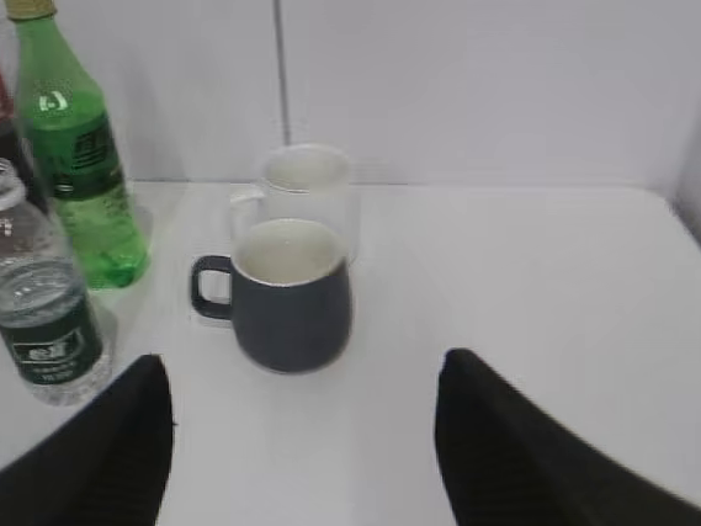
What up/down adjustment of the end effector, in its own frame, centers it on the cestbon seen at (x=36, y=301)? Move the gripper 9.1 centimeters down.
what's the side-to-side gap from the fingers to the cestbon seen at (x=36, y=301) Just about 15.6 centimeters to the left.
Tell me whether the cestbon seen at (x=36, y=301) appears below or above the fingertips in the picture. The cestbon seen at (x=36, y=301) appears above the fingertips in the picture.
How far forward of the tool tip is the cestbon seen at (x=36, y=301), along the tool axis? That'd be 22.6 centimeters.
